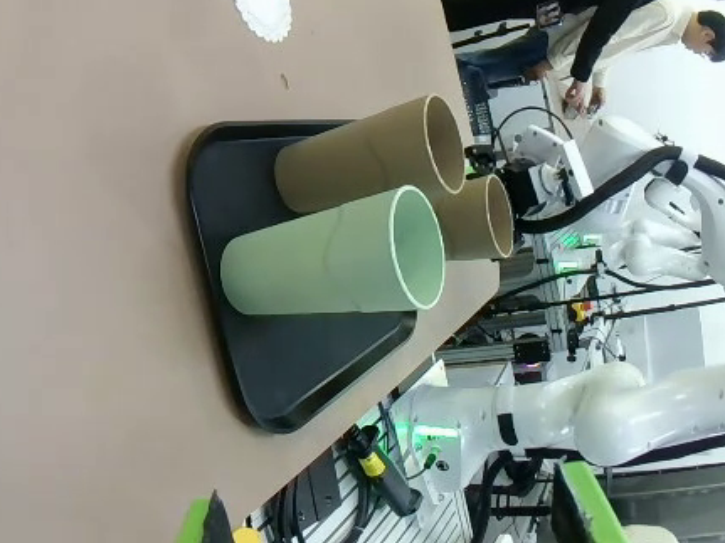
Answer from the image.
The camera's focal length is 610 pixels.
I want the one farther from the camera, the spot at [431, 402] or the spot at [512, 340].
spot at [512, 340]
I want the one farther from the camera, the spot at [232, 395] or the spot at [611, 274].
spot at [611, 274]
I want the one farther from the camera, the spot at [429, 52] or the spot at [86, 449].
spot at [429, 52]
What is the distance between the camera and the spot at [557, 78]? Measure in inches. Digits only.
77.6
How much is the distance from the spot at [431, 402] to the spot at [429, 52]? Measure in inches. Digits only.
22.5
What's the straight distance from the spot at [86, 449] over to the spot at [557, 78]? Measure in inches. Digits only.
78.4
